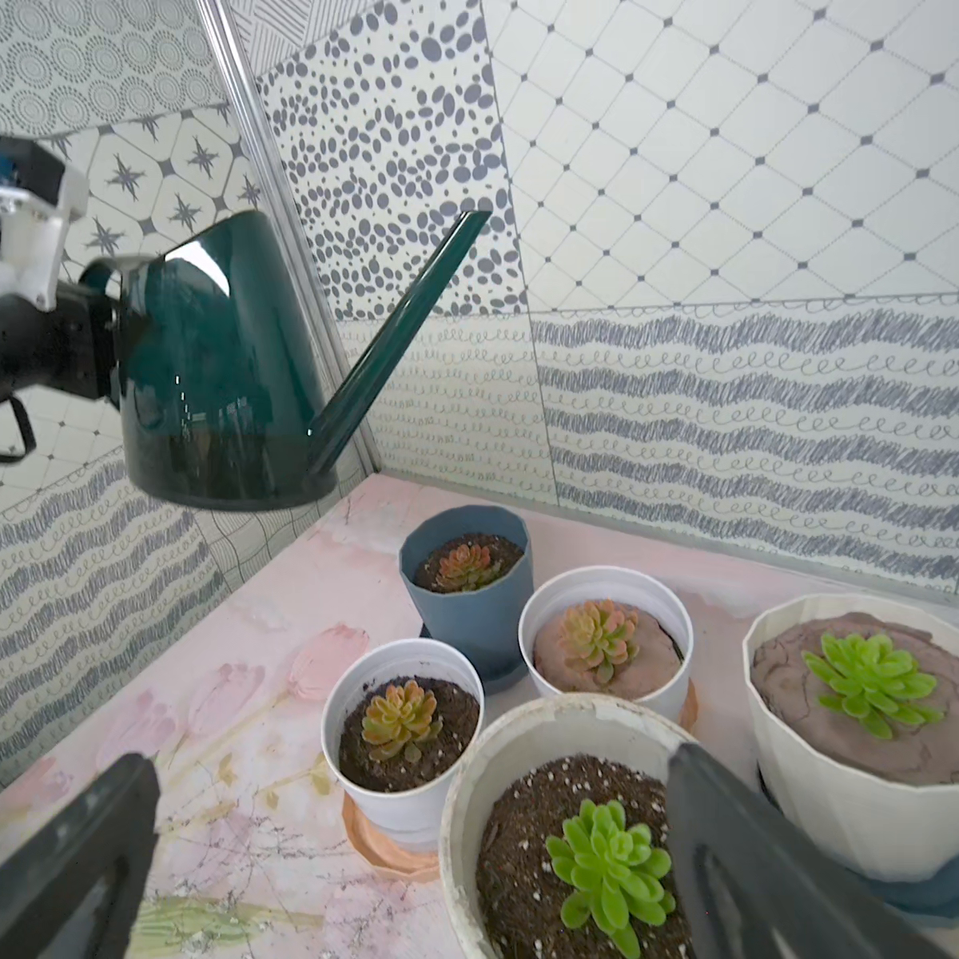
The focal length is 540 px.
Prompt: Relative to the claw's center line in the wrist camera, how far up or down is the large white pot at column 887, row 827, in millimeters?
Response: Down: 217 millimeters.

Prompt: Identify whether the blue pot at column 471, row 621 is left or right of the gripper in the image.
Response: Right.

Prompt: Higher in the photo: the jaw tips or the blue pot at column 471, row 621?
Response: The blue pot at column 471, row 621.

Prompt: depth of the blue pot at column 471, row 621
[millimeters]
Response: 508 millimeters.

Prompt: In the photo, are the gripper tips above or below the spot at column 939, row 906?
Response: Above.

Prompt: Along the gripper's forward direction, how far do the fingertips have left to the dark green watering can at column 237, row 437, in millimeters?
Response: 234 millimeters.

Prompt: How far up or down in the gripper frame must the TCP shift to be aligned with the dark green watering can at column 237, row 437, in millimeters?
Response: Down: 41 millimeters.

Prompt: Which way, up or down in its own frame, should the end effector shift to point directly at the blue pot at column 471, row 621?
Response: Down.

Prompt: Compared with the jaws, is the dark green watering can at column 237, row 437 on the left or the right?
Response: Left.

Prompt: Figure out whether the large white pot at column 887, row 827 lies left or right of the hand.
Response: Right.

